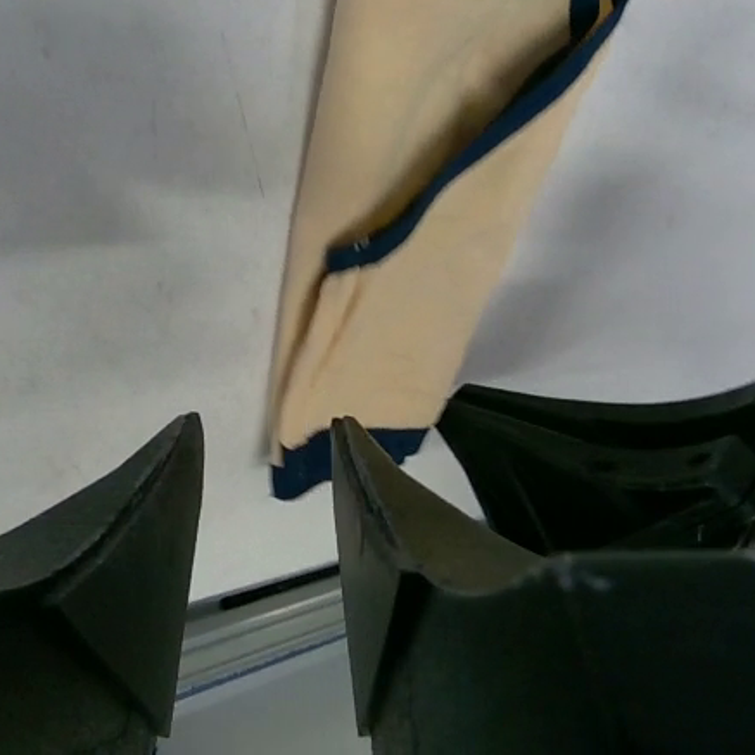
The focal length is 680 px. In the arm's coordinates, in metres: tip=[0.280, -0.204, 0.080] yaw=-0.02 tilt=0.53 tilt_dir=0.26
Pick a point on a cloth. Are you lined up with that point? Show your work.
Cloth: pixel (470, 33)
Going straight down, the gripper lands at: (161, 268)
Gap right in the picture ≈ 0.100 m
Gap up in the picture ≈ 0.049 m
Picture right, in the arm's axes = (cos(yaw), sin(yaw)) = (cos(-0.02), sin(-0.02)) = (1.000, -0.020)
Picture up, in the arm's axes = (-sin(yaw), cos(yaw)) = (0.020, 1.000)
Move = gap right × picture right + gap up × picture up = 0.100 × (1.000, -0.020) + 0.049 × (0.020, 1.000) = (0.101, 0.047) m
Goal = tip + move = (0.280, -0.204) + (0.101, 0.047) = (0.381, -0.157) m
Length of the move = √(0.101² + 0.047²) = 0.111 m
Lined up (within 0.02 m)? 0.111 ≥ 0.02, so no
